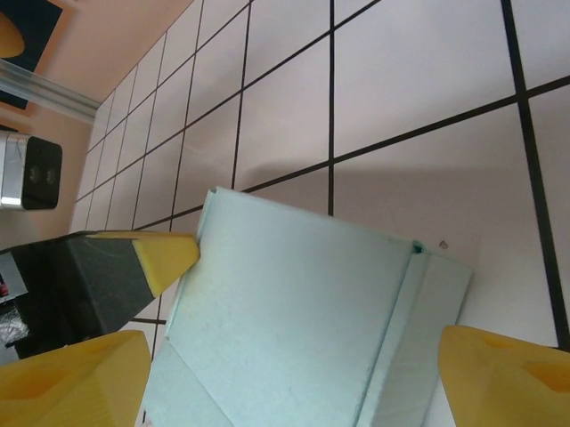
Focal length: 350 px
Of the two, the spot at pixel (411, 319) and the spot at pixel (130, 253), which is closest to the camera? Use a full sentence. Between the spot at pixel (411, 319) and the spot at pixel (130, 253), the one closer to the camera is the spot at pixel (411, 319).
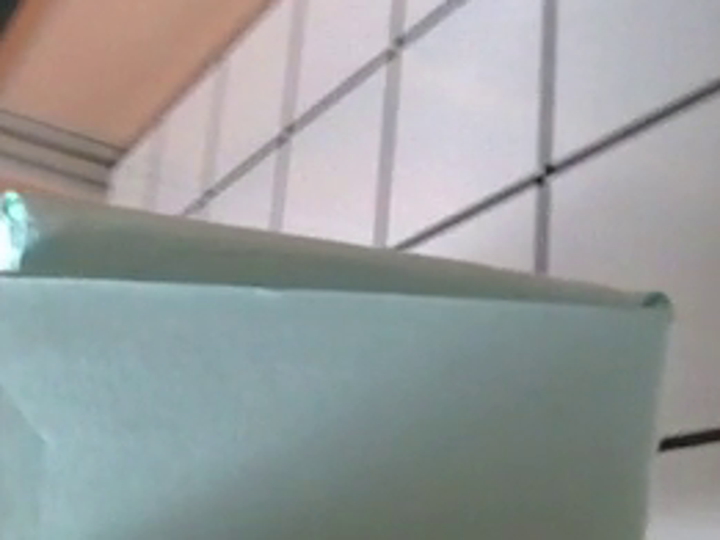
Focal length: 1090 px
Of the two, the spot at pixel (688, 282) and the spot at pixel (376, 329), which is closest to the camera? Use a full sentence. Between the spot at pixel (688, 282) and the spot at pixel (376, 329), the one closer to the camera is the spot at pixel (376, 329).
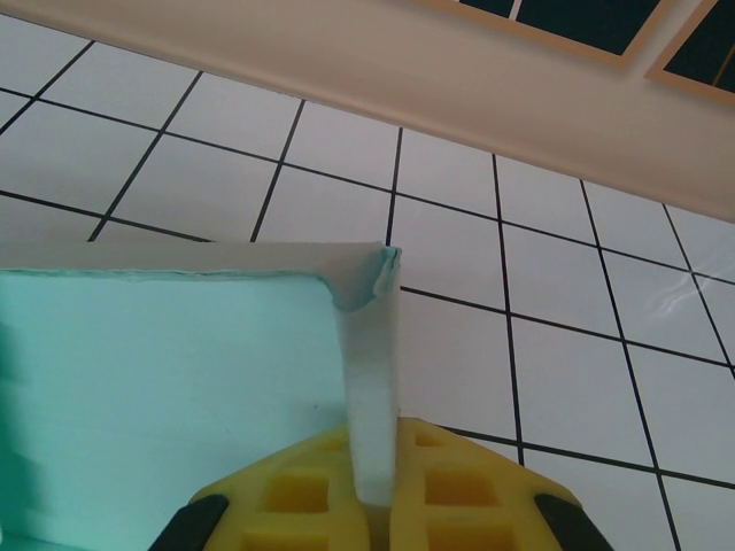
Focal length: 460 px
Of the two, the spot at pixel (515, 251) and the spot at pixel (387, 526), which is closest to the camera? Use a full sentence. Between the spot at pixel (515, 251) and the spot at pixel (387, 526), the one closer to the camera is the spot at pixel (387, 526).
